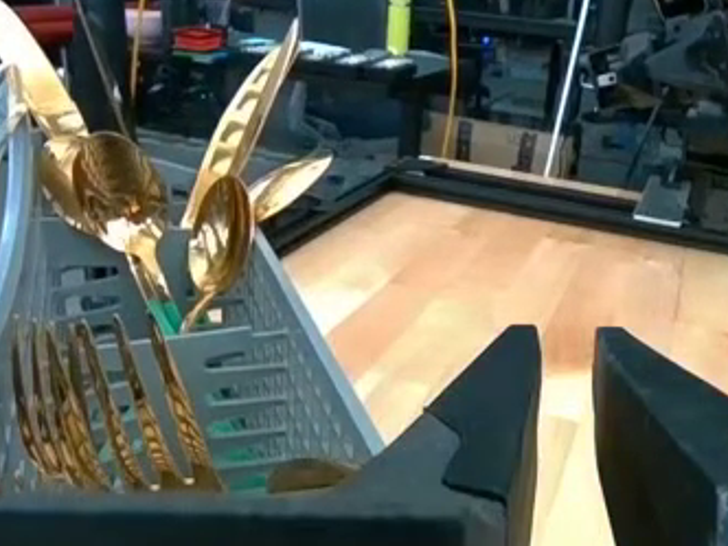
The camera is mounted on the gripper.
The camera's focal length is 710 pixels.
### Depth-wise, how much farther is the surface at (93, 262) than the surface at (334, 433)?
About 9.9 centimetres further away.

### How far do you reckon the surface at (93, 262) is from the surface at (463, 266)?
I get 36.9 centimetres.

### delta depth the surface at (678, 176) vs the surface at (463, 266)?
Approximately 17.4 centimetres.

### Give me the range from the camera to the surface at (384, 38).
Roughly 294.9 centimetres from the viewpoint.

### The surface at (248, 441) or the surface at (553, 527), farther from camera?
Looks like the surface at (553, 527).

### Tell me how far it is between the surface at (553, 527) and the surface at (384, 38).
It's about 283.0 centimetres.

